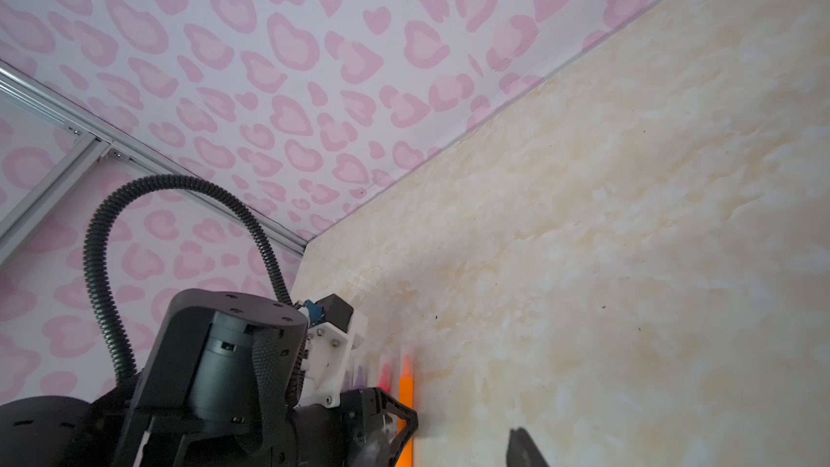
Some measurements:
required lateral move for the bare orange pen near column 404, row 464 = left
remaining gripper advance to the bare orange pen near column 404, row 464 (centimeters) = 13.5
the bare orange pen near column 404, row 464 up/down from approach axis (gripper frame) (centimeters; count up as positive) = -21.2
